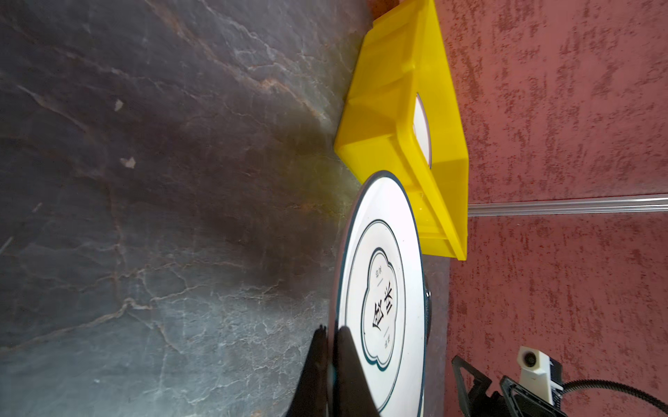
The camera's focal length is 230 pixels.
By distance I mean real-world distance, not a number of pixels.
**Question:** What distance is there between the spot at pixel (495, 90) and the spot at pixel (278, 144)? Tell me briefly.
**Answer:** Close to 50.5 cm.

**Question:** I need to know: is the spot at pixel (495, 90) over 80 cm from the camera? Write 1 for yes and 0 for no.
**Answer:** 0

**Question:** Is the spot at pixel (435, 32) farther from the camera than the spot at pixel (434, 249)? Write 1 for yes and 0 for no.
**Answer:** 0

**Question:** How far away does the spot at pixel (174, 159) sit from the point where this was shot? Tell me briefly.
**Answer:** Close to 15.0 cm.

